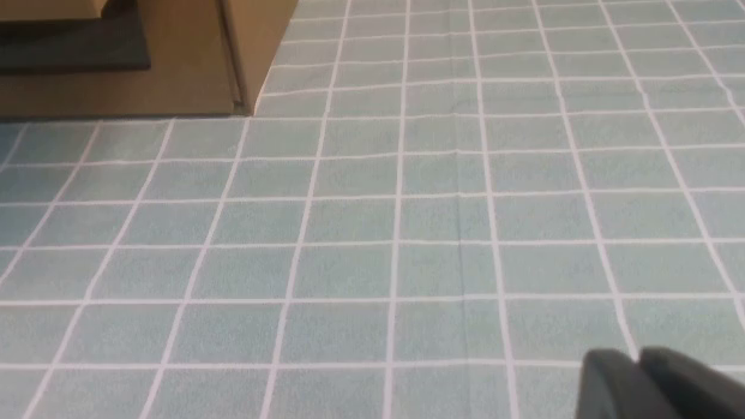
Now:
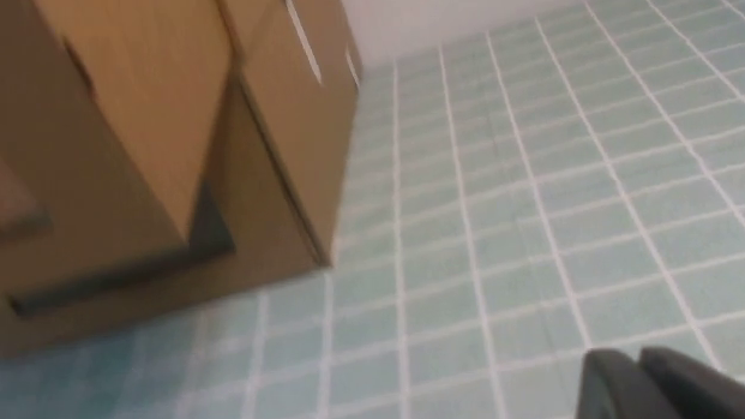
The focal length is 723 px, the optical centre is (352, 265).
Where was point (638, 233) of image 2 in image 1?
[570, 151]
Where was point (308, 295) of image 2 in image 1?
[221, 139]
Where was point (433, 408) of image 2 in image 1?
[329, 272]
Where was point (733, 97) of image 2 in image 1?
[690, 47]
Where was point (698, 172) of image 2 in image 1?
[640, 108]
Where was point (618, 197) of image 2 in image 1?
[558, 113]
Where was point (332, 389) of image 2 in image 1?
[227, 234]
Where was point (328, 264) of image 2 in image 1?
[249, 114]
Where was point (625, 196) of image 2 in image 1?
[565, 115]
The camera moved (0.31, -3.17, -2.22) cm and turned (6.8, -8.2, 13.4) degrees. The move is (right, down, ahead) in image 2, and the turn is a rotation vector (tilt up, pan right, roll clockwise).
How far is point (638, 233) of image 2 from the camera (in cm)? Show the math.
Same point in image 1: (570, 151)
Lens distortion: small
Corrected for the turn = (570, 151) rotated by (-6.8, 8.2, -13.4) degrees = (659, 172)
Disparity in y = 172 - 233 = -61 px
Pixels from centre = 172 - 265 = -93 px
Depth = (focal length · move down - pixels from centre · move ahead) / disparity = (723 · (-3.17) - (-93) · (-2.22)) / (-61) = (-2291.91 - 206.46) / (-61) = -2498.37 / (-61) = 41.0 cm
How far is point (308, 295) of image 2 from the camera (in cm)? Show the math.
Same point in image 1: (221, 139)
Lens distortion: small
Corrected for the turn = (221, 139) rotated by (-6.8, 8.2, -13.4) degrees = (311, 248)
Disparity in y = 248 - 295 = -47 px
Pixels from centre = 248 - 265 = -17 px
Depth = (focal length · move down - pixels from centre · move ahead) / disparity = (723 · (-3.17) - (-17) · (-2.22)) / (-47) = (-2291.91 - 37.74) / (-47) = -2329.65 / (-47) = 49.6 cm
